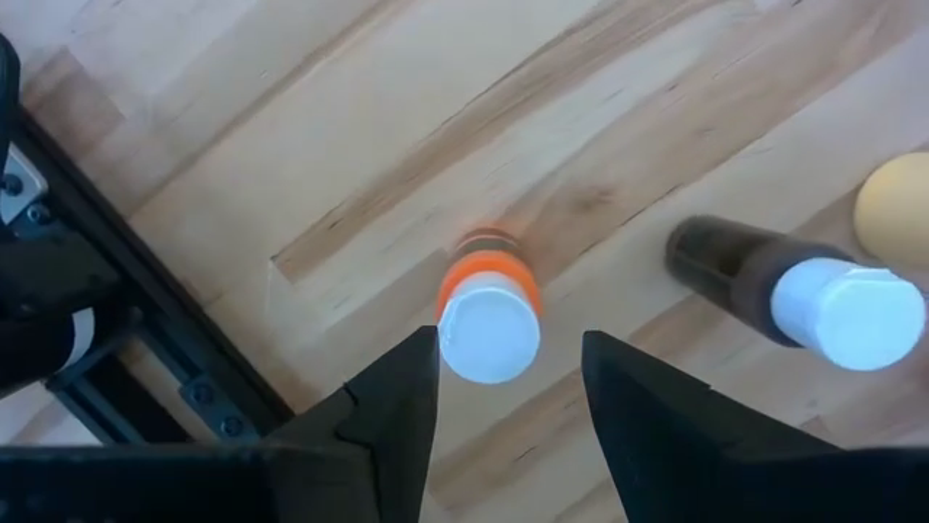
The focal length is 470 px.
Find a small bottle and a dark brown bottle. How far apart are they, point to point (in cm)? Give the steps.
Small bottle: pixel (831, 305), depth ≈ 12.0 cm
Dark brown bottle: pixel (730, 259), depth ≈ 16.0 cm
Gap across the image ≈ 1.3 cm
Depth gap = 16.0 − 12.0 = 4.0 cm
Distance = √(gap across the image² + depth gap²) = √(1.3² + 4.0²) = 4.2 cm
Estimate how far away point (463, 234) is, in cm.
21.7
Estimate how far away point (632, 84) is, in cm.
20.0
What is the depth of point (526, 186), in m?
0.211
